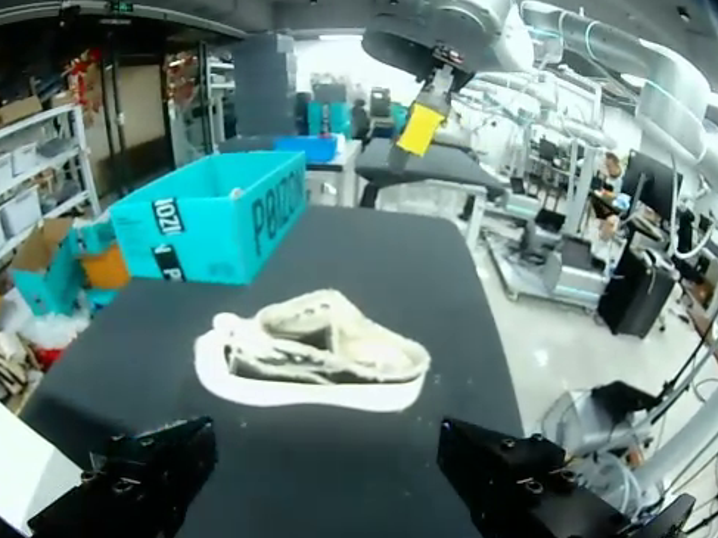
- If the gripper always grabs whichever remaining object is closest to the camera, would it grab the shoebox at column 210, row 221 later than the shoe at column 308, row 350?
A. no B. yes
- B
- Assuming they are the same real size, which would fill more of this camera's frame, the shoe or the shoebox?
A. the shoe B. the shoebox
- A
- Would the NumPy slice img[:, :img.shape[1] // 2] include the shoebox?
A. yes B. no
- A
